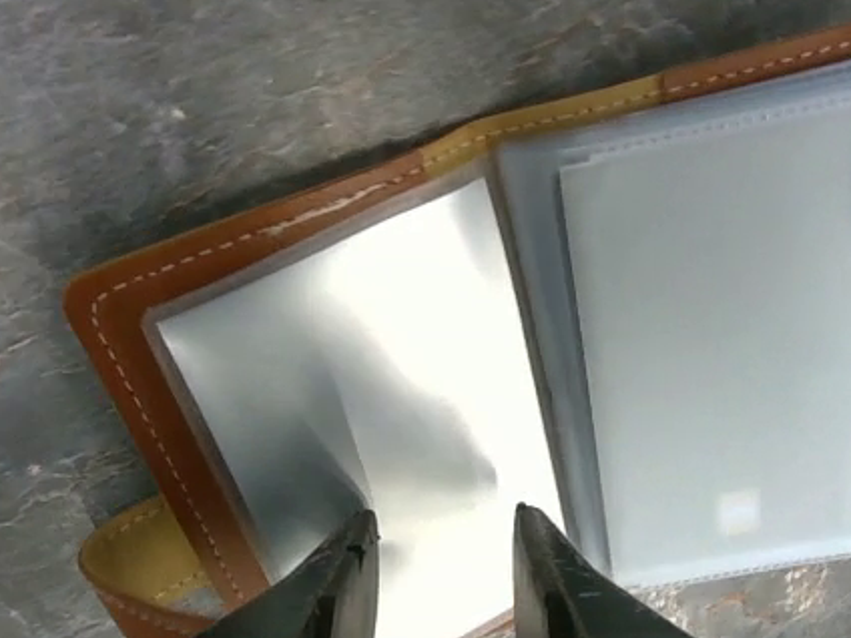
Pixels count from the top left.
### remaining gripper advance to the pale silvery card at pixel 721,328? Roughly is fine.
20 mm

### Say whether the pale silvery card at pixel 721,328 is left of the gripper.
No

